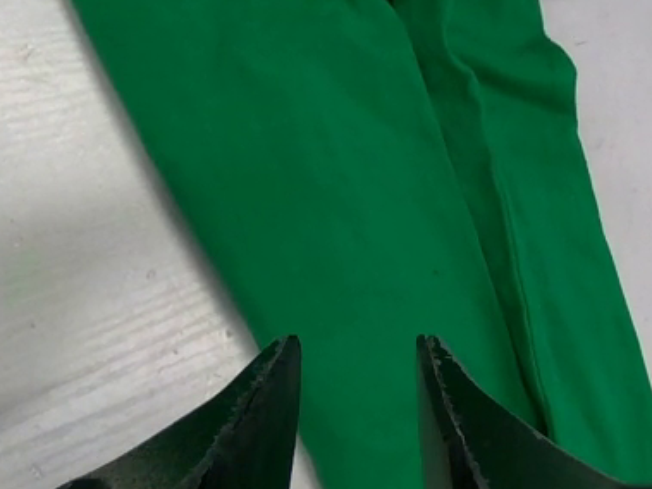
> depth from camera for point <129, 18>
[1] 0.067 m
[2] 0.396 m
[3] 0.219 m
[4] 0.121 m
[3] 0.219 m
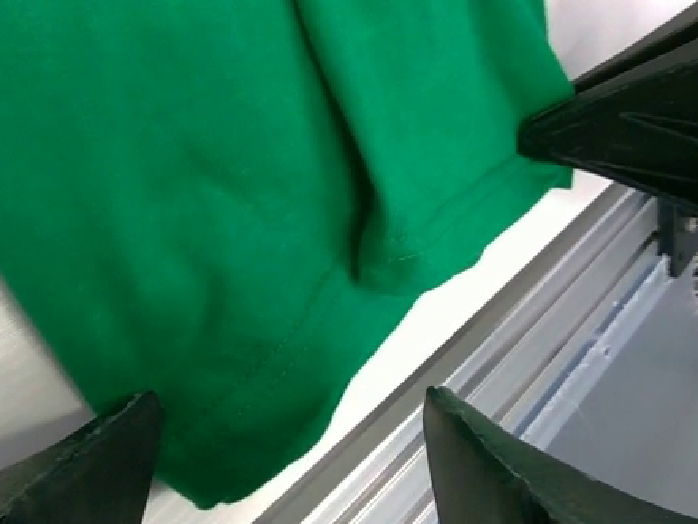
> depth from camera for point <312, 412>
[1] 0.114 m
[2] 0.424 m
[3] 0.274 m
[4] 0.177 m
[4] 0.177 m
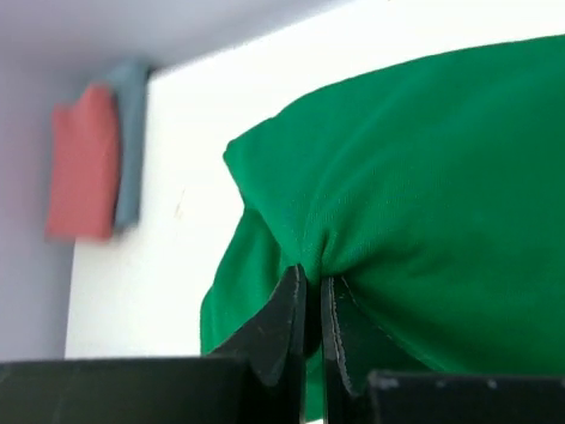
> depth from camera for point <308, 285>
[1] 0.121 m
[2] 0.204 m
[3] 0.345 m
[1] 0.121 m
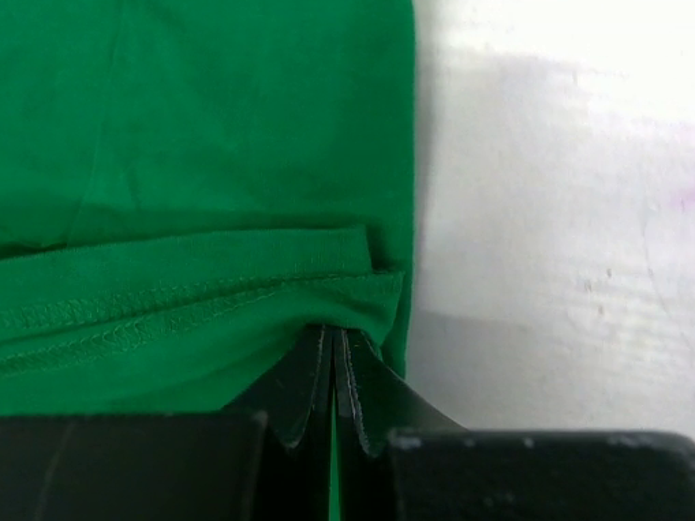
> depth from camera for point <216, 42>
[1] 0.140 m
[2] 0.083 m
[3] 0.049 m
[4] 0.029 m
[1] 0.140 m
